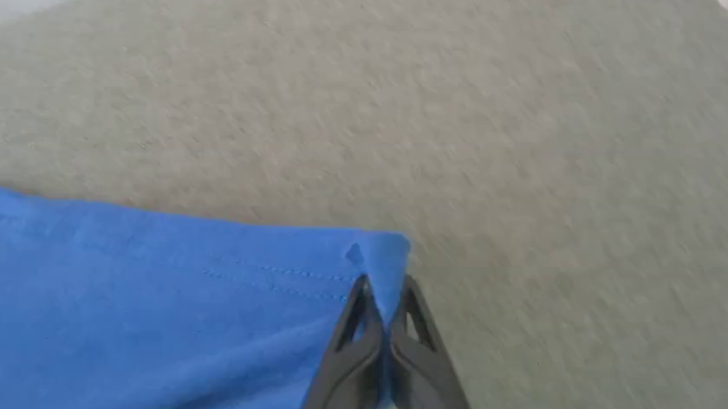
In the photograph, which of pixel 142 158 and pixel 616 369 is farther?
pixel 142 158

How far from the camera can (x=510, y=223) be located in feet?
0.509

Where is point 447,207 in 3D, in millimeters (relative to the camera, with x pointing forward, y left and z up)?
(161, -31, -1)

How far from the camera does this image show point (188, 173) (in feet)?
0.600

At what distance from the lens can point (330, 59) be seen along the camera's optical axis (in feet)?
0.661

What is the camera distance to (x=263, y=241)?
0.492 feet

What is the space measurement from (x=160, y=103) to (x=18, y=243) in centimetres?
8.2

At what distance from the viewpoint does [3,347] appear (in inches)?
5.82

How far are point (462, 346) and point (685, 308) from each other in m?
0.078

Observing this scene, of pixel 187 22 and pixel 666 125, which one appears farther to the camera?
pixel 187 22

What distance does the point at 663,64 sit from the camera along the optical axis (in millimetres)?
182

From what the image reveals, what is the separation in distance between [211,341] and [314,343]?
0.113 ft

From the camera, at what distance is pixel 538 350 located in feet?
0.447

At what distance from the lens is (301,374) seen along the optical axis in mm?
132

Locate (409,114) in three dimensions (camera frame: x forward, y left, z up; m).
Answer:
(0.181, -0.019, 0.037)

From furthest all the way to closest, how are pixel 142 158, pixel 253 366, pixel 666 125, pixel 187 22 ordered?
pixel 187 22, pixel 142 158, pixel 666 125, pixel 253 366

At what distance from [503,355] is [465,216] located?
0.167 ft

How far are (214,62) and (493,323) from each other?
0.172 metres

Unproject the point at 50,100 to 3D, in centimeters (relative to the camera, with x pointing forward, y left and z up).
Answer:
(21.8, 15.4, 5.1)

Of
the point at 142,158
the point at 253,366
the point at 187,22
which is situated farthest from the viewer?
the point at 187,22

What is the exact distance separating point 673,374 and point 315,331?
4.58 inches

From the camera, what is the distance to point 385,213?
0.162 m

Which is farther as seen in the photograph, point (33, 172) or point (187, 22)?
point (187, 22)
